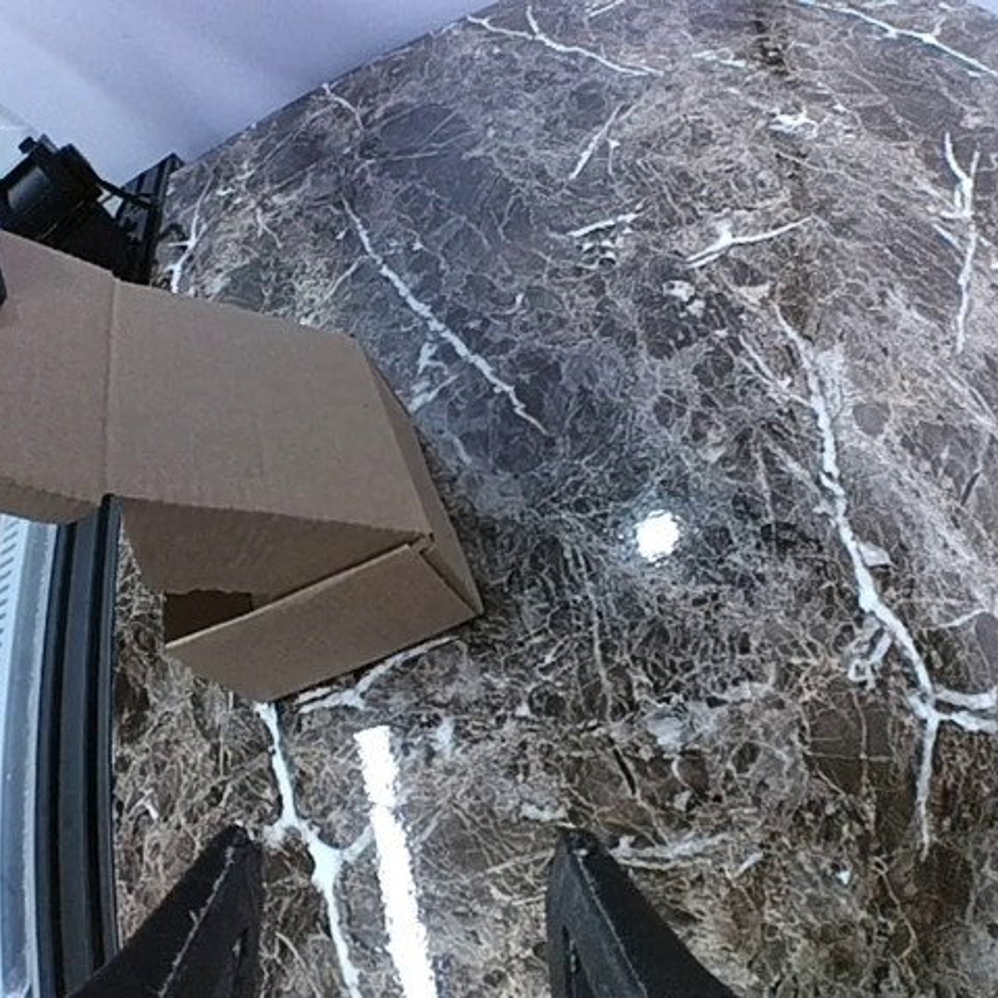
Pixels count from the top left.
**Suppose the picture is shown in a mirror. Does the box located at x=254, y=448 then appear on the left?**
No.

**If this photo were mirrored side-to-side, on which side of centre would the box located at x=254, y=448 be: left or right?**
Right.

